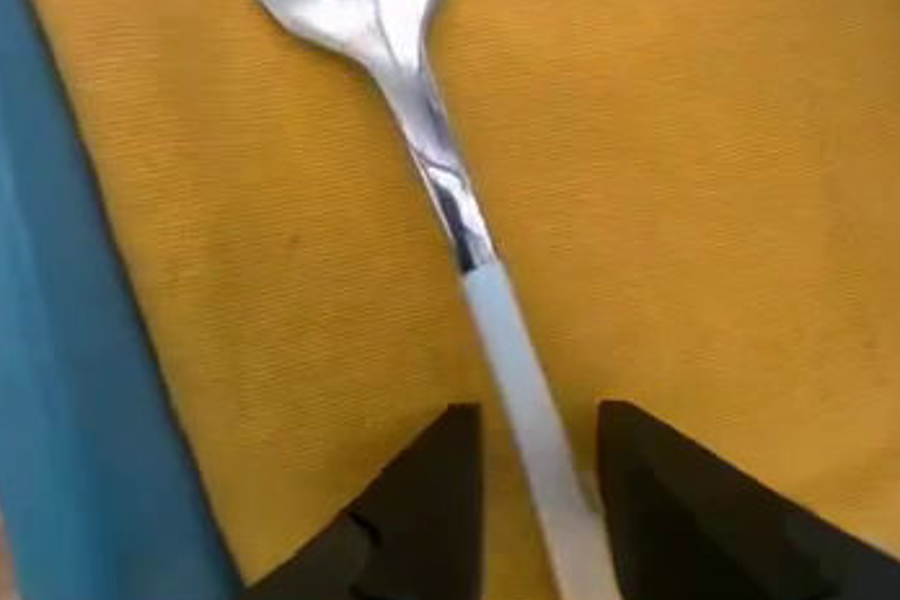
Operator: to get to the thin utensil handle at column 570, row 523, which way does the gripper go and how far on each axis
Give it in centimeters. Answer in JSON. Use signs: + is right and up and forward.
Robot: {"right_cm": 0.4, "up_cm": -0.8, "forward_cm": -0.9}
